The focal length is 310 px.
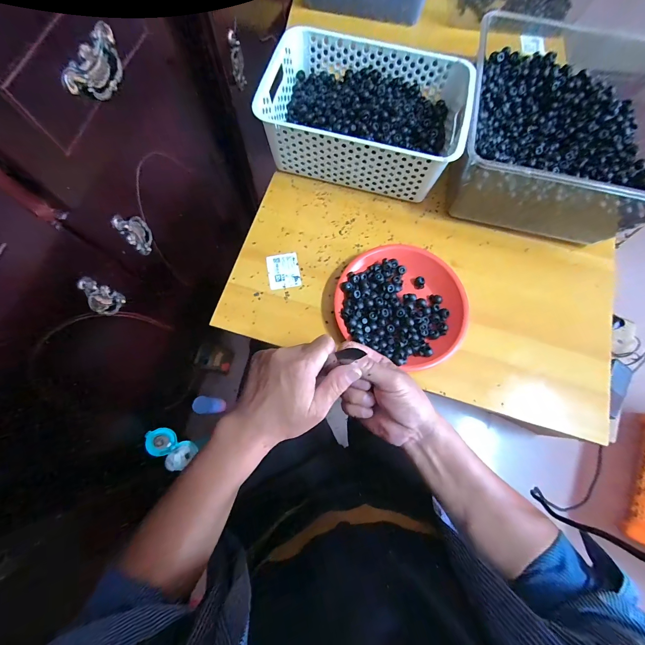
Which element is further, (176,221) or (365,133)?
(176,221)

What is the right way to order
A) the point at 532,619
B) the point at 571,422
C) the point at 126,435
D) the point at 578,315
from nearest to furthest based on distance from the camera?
the point at 532,619 < the point at 571,422 < the point at 578,315 < the point at 126,435

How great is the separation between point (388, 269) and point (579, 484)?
88.3 cm

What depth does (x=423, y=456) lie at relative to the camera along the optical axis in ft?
1.06

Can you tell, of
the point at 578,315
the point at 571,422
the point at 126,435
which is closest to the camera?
the point at 571,422

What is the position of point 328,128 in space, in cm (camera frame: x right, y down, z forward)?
(1.1, -33.1, 52.0)

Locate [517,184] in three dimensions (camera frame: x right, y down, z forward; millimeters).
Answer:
(282, -199, 442)

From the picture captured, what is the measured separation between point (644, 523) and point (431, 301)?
0.95m

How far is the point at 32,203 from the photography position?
1.092ft

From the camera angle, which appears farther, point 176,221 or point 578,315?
point 176,221

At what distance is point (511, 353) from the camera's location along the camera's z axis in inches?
18.46

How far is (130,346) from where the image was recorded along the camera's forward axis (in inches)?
24.23

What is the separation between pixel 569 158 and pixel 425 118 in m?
0.24

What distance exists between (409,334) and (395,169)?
0.25 metres

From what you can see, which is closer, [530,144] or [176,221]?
[530,144]

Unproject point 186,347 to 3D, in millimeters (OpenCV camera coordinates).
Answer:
(-342, 62, 768)

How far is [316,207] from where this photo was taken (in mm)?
530

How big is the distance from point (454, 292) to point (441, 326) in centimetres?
5.8

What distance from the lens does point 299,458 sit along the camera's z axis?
0.54 meters

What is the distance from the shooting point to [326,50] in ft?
1.69

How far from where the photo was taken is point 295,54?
1.711ft

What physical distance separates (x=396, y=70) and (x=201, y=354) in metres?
0.75

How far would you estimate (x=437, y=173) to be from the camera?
1.485 feet
